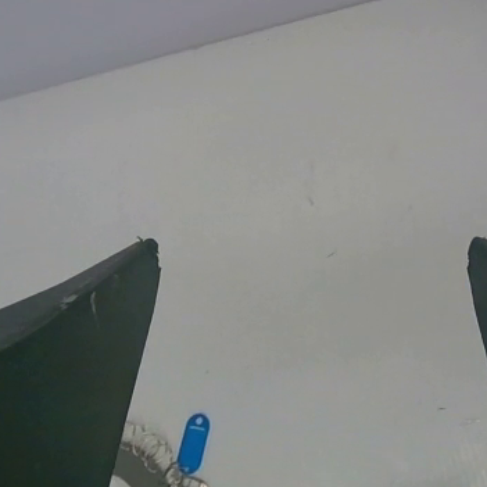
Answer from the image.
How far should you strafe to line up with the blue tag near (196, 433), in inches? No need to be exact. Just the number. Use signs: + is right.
-4
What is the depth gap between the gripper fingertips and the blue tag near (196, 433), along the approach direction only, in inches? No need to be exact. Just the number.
2
